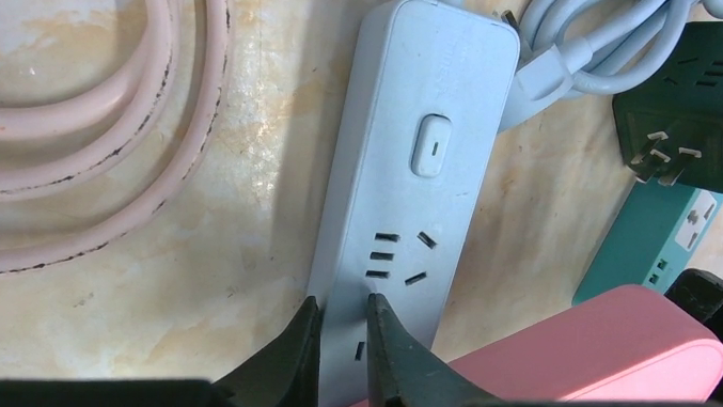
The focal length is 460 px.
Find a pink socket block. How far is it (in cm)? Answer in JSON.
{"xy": [623, 349], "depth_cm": 13.2}
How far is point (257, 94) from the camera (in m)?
0.134
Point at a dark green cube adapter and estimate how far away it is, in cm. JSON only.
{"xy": [705, 116], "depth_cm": 20.0}
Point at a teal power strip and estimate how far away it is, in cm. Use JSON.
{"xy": [666, 214], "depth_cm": 25.9}
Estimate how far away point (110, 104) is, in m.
0.109
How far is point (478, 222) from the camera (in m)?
0.210
